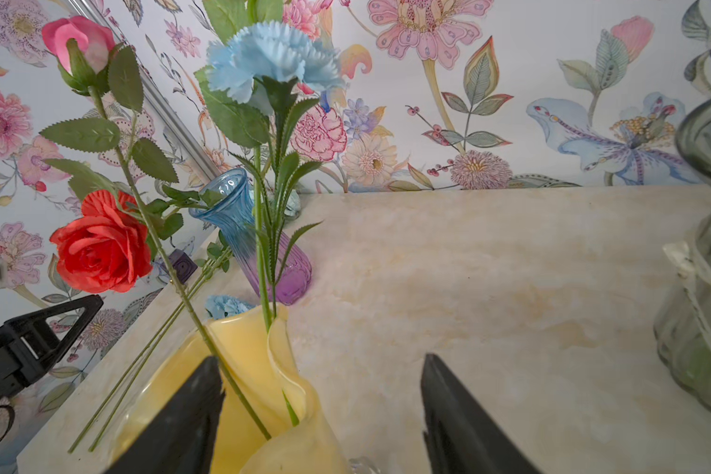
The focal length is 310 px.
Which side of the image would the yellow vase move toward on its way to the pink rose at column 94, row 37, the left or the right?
left
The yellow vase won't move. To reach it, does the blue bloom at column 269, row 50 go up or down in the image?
down
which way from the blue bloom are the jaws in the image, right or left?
right
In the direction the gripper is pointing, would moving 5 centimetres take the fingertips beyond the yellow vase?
yes
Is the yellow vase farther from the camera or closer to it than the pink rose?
closer
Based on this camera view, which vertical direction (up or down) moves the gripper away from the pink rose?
down
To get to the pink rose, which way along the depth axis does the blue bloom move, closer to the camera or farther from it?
farther
